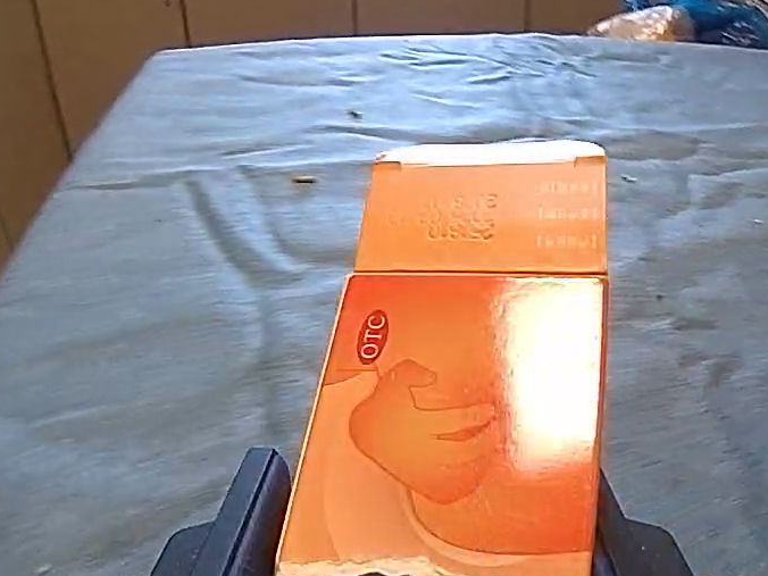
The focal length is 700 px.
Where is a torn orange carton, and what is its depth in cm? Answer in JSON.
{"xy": [441, 504], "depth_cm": 9.8}
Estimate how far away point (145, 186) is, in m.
0.360
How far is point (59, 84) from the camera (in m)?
1.435
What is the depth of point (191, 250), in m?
0.311
